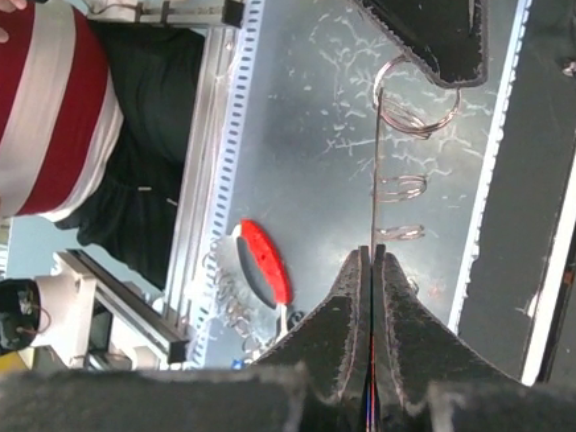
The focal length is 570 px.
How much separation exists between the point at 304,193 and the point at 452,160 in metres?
0.184

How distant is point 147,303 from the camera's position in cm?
85.2

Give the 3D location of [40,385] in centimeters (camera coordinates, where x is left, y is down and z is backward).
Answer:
(1.4, 1.0, -3.6)

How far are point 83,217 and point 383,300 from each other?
0.986m

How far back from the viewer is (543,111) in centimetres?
37.0

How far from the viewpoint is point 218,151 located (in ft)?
2.325

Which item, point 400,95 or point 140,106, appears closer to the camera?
point 400,95

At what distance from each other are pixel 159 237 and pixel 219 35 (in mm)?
382

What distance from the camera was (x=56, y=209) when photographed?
99.5cm

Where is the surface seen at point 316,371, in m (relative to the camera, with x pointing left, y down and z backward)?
(-0.004, 0.020, -0.076)

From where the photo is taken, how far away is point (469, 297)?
16.34 inches

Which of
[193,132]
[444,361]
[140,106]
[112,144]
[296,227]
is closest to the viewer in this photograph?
[444,361]

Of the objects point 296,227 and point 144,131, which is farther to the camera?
point 144,131

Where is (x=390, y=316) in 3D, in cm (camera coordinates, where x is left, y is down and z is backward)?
(-1.8, 1.7, -9.7)

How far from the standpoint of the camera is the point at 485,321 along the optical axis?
40.3 cm

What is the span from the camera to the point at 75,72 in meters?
0.902

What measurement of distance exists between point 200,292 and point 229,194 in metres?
0.131

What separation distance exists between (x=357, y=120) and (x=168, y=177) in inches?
21.01

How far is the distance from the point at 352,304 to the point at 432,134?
368 millimetres

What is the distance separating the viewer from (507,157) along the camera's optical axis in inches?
15.43

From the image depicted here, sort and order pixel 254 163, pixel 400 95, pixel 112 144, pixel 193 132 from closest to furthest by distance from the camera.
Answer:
pixel 400 95, pixel 254 163, pixel 193 132, pixel 112 144

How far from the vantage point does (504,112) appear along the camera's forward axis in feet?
1.299

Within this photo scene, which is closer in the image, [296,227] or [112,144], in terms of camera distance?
[296,227]
